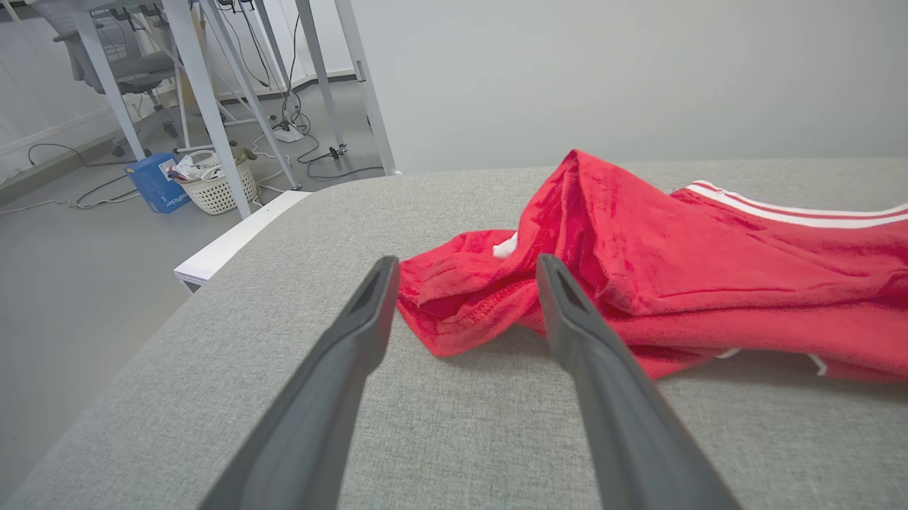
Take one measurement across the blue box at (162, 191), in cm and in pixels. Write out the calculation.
True size ~ 20.6 cm
Edges: (147, 157), (171, 211)
Apparent size = sqrt((171 - 147)**2 + (211 - 157)**2) = 59 px
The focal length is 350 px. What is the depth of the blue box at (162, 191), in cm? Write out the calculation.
Depth = focal length * true size / apparent size = 350 * 20.6 / 59 = 122.2 cm
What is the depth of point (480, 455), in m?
0.16
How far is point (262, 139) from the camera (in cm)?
189.7
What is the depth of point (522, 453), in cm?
15.6
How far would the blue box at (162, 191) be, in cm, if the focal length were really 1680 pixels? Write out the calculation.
Depth = focal length * true size / apparent size = 1680 * 20.6 / 59 = 586.6 cm
